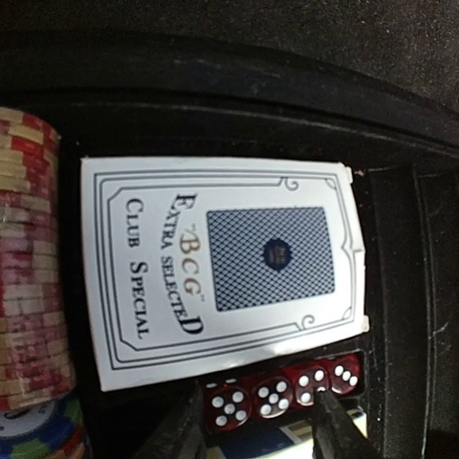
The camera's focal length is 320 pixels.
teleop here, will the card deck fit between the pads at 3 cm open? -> no
